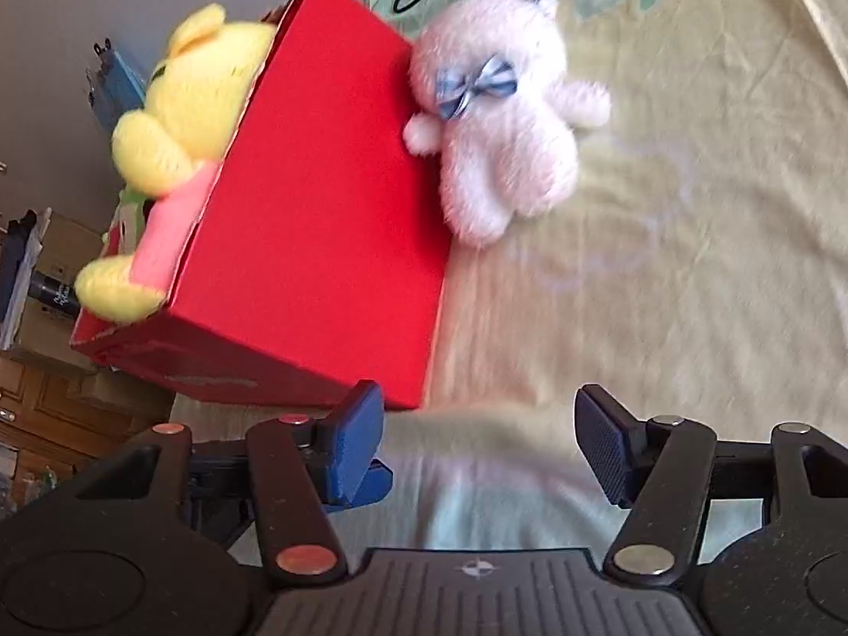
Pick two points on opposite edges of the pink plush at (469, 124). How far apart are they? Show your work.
Physical size ≈ 8.6 cm
Edge pixels: (416, 155), (566, 70)
Size in pixels = √((566 - 416)² + (155 - 70)²) = 172 px
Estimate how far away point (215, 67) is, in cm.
23.4
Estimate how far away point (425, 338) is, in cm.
28.0
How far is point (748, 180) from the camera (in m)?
0.20
